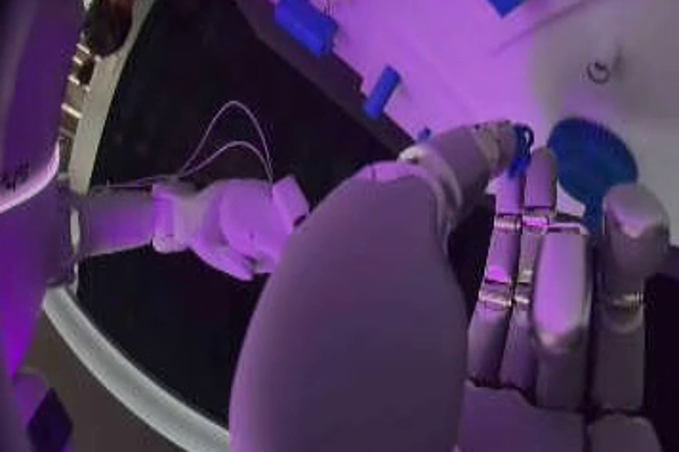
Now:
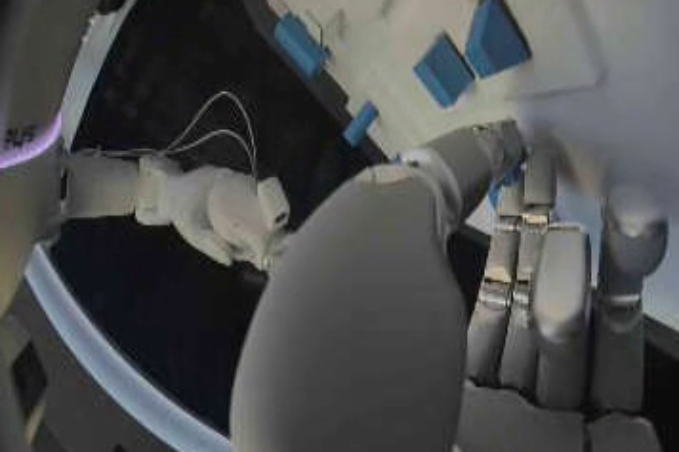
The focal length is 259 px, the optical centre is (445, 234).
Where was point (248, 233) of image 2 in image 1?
[267, 243]
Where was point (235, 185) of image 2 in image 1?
[249, 195]
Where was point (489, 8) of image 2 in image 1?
out of view
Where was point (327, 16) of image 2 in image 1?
out of view
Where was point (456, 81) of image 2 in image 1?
out of view
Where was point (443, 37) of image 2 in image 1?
out of view
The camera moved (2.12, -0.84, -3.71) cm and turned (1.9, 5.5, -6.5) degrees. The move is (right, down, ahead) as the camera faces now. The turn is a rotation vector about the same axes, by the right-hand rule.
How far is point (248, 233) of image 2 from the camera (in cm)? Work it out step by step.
Match in image 1: (267, 243)
Lens distortion: too large to triangulate
Depth by eye: about 29.9 cm
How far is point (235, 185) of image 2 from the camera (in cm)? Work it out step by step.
Match in image 1: (249, 195)
Lens distortion: too large to triangulate
Depth by eye: about 29.0 cm
